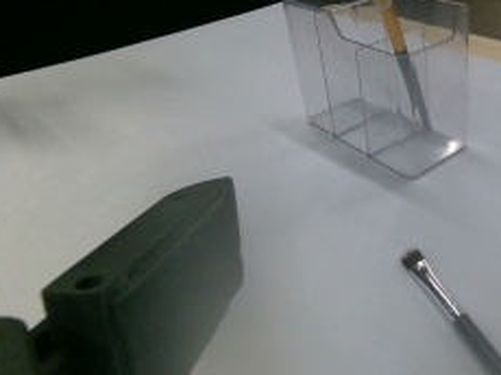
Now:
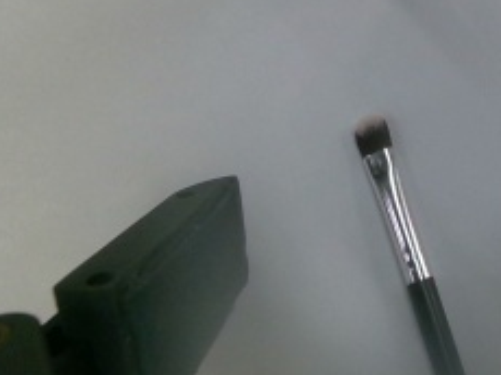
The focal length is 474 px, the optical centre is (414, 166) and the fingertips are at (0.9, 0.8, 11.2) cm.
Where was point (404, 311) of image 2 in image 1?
[454, 342]
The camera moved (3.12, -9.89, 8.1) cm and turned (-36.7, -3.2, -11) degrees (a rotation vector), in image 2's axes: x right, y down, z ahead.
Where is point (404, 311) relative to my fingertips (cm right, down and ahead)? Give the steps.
Match in image 1: (454, 342)
Lens distortion: small
Corrected for the turn = (454, 342) rotated by (36.7, 3.2, 11) degrees = (476, 36)
Disparity in y = 36 - 311 = -275 px
Pixels from centre = 36 - 166 = -130 px
Depth = (focal length * move down - pixels from centre * move ahead) / disparity = (474 * (-9.89) - (-130) * 8.1) / (-275) = (-4687.86 - (-1053)) / (-275) = -3634.86 / (-275) = 13.2 cm
Right of the camera = (x - centre x) * depth / focal length = (404 - 414) * 13.2 / 474 = -0.3 cm
Down from the camera = (y - centre y) * depth / focal length = (311 - 166) * 13.2 / 474 = 4.0 cm
Offset = (right, down, depth) - fingertips = (-0.3, 4.0, 13.2) - (0.9, 0.8, 11.2) = (-1.2, 3.2, 2.0) cm
Would the fingertips close on that exact spot? no
